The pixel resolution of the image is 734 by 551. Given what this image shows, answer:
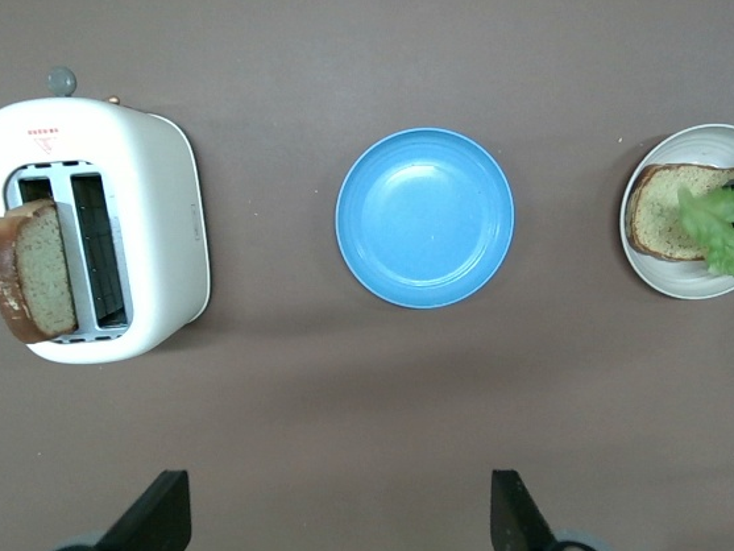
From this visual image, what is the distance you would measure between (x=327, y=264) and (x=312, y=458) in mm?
247

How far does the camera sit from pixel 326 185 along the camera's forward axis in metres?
0.581

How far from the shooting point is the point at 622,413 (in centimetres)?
63.8

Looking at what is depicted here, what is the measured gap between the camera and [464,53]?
1.839ft

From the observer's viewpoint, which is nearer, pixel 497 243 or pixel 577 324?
pixel 497 243

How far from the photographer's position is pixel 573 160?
585 millimetres

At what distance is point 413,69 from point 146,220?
1.062ft

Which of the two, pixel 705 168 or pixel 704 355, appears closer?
pixel 705 168

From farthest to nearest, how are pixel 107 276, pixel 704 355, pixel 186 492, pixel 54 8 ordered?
1. pixel 704 355
2. pixel 54 8
3. pixel 107 276
4. pixel 186 492

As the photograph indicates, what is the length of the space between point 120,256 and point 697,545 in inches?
31.41

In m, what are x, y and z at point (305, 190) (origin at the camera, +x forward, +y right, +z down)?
(0.581, -0.070, -0.096)

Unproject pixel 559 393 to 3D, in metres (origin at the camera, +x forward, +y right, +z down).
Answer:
(0.631, 0.241, 0.148)

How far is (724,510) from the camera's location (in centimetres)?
66.5

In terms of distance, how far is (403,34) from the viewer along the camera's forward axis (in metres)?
0.556

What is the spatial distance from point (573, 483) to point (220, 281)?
1.694ft

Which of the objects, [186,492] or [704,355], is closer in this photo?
[186,492]

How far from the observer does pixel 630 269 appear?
23.93 inches

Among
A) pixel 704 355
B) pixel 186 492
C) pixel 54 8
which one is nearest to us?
pixel 186 492

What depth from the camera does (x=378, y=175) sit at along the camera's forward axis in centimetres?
57.2

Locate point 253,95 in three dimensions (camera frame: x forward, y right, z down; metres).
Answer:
(0.562, -0.123, -0.196)

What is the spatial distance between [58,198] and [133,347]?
0.137m

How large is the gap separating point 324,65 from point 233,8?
0.363 feet

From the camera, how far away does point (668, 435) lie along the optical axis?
0.645 m
